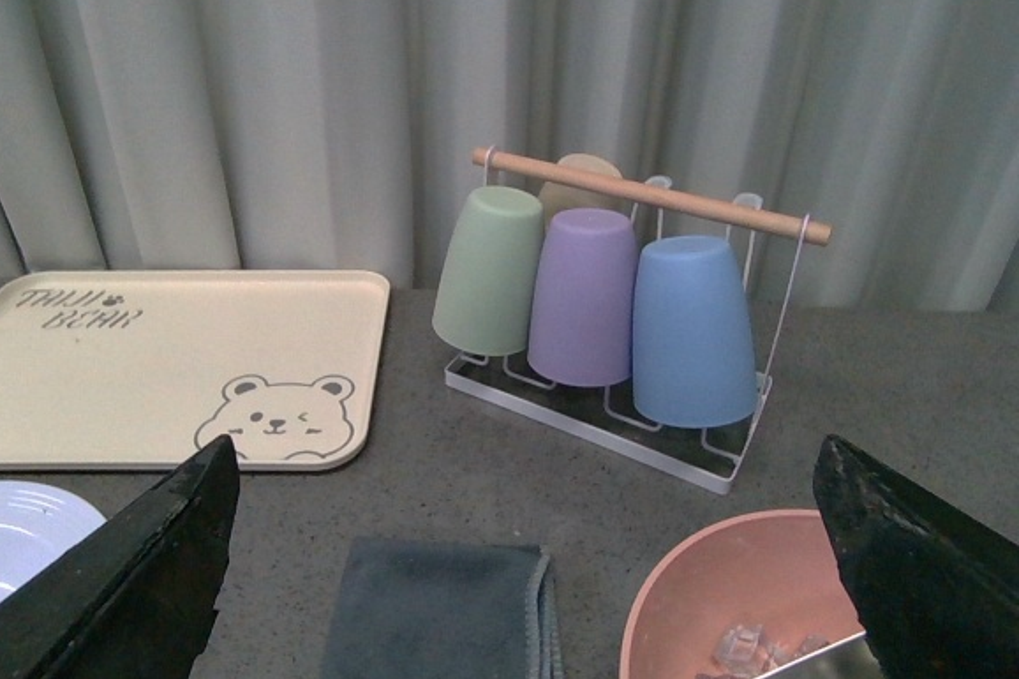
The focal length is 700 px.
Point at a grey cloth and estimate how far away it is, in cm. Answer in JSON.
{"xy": [445, 626], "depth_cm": 37.4}
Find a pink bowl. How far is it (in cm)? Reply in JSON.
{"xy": [762, 568], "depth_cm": 33.4}
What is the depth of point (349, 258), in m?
0.704
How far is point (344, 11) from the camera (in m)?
0.579
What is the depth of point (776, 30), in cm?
58.3
